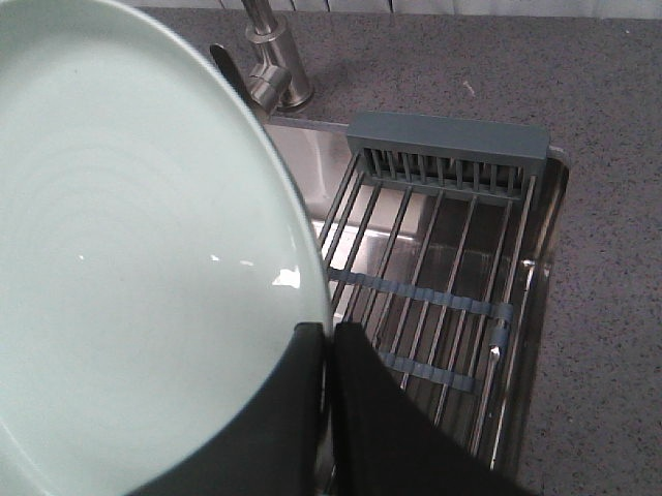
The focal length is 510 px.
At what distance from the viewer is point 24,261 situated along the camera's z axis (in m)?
0.175

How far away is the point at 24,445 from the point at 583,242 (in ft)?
1.196

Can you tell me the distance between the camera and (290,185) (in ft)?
0.458

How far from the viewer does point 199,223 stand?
0.504ft

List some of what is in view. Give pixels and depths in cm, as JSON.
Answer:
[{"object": "plate", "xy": [136, 249], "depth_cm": 16.1}]

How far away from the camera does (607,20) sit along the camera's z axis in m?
0.510

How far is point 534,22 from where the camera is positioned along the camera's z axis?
1.761 ft

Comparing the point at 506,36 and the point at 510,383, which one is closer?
the point at 510,383

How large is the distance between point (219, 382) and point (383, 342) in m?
0.333

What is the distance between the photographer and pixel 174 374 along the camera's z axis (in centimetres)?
15.9

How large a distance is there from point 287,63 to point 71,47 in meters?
0.376

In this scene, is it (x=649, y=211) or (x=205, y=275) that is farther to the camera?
(x=649, y=211)

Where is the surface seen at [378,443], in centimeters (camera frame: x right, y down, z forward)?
(0.7, 3.0, 7.0)

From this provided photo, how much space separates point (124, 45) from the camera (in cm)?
15.3

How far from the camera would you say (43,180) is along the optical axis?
0.170 m

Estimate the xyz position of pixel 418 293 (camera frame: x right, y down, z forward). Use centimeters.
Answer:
(8.3, 6.1, 48.0)

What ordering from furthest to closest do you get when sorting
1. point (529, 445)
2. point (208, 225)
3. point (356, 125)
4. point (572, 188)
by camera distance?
point (356, 125) > point (572, 188) > point (529, 445) > point (208, 225)

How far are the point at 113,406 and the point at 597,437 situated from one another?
285 mm
